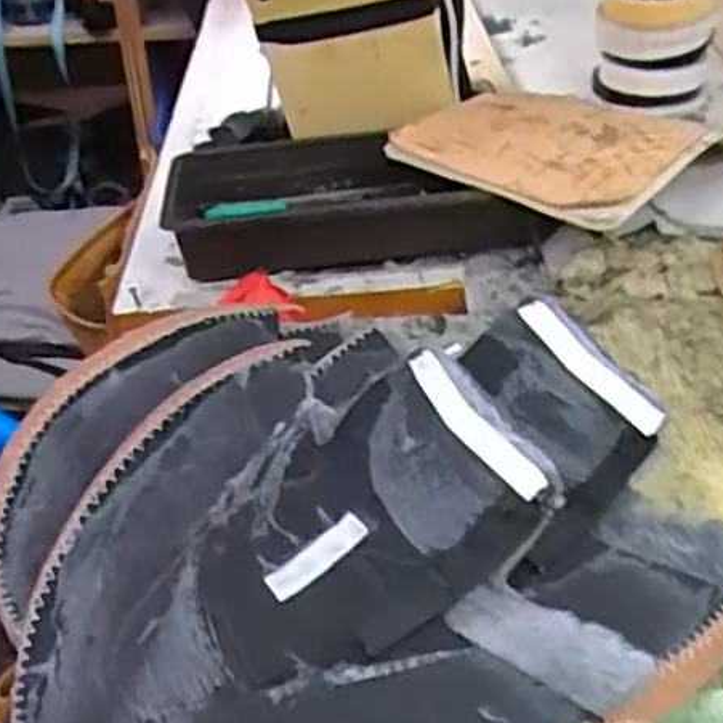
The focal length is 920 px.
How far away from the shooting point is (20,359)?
104.8cm

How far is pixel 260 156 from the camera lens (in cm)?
72.3

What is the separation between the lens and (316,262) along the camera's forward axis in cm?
65.1

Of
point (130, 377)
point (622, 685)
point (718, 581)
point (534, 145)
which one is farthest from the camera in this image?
point (534, 145)

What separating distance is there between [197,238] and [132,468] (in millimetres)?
253

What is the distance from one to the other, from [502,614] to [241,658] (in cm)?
10.2

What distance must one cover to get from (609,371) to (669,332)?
0.539ft

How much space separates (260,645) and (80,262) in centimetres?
53.0

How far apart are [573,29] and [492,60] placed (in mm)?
138

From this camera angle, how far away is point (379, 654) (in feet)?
1.141

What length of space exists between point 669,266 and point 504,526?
32.7 cm

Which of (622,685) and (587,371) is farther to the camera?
(587,371)

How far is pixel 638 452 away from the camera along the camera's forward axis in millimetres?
424

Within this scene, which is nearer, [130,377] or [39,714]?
[39,714]

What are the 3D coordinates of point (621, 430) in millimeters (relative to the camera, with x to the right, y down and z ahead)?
(119, 32, 423)

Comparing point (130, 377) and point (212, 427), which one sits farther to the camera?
point (130, 377)

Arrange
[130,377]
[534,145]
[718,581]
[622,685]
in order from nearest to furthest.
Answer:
[622,685] → [718,581] → [130,377] → [534,145]

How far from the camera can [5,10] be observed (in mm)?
2043

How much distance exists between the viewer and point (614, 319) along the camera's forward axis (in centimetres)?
59.1

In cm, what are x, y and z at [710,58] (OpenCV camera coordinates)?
(29.6, -25.7, 77.1)

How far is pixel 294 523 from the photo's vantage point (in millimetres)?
391

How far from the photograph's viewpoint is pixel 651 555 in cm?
41.4

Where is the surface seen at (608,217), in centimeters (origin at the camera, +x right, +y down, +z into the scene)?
(15.5, -9.1, 57.6)
